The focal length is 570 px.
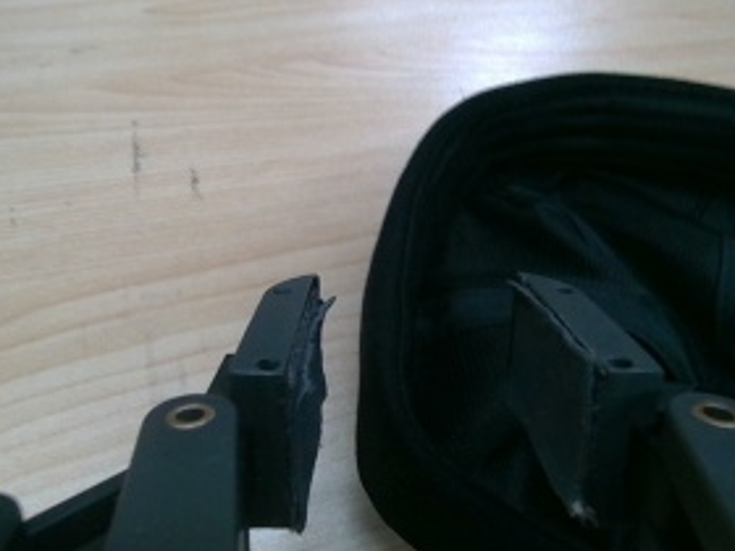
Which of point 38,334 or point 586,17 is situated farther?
point 586,17

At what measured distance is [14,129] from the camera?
0.219m

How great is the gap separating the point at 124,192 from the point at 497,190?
0.132 m

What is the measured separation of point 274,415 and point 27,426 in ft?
0.381

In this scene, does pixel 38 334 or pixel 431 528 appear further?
pixel 38 334

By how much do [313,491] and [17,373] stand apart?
0.306 feet

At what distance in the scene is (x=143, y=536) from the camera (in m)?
0.051

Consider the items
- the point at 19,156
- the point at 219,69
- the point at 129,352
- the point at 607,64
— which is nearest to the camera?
the point at 129,352

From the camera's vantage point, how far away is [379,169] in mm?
222

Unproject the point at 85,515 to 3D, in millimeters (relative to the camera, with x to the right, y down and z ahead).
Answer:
(-32, 27, 63)

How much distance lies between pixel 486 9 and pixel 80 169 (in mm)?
211

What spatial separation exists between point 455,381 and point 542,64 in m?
0.192

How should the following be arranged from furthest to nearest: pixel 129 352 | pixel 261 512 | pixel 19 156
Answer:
pixel 19 156
pixel 129 352
pixel 261 512

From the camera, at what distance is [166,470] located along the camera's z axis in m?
0.060

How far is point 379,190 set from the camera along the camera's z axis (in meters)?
0.216

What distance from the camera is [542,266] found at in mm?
179

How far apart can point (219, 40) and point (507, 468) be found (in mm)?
226

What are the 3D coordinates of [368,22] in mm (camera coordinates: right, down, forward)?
(1, -123, 280)

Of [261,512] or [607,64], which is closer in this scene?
[261,512]

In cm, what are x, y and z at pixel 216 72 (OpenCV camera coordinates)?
(-6.6, -8.9, 24.9)

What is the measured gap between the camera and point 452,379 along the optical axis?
0.458 ft

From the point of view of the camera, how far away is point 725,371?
0.533ft

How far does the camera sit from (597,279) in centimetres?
17.5
